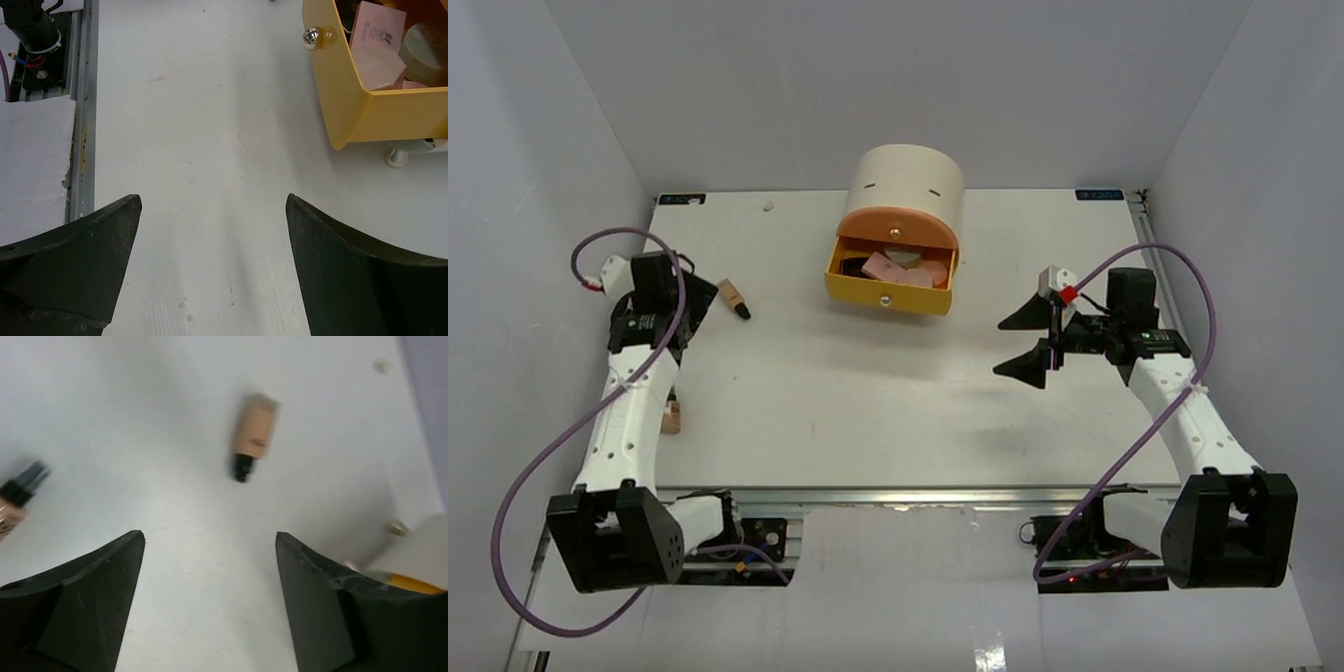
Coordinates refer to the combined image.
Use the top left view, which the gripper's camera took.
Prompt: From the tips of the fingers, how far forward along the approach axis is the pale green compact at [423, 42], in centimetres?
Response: 19.7cm along the approach axis.

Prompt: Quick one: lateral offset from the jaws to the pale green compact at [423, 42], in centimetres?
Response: Probably 20.8cm right.

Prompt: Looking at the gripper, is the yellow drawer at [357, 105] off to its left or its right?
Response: Right, that's it.

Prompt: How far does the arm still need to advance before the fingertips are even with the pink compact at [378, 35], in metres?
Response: Still 0.219m.

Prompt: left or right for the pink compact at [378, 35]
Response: Right!

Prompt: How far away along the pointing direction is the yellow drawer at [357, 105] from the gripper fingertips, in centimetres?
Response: 9.2cm or so.

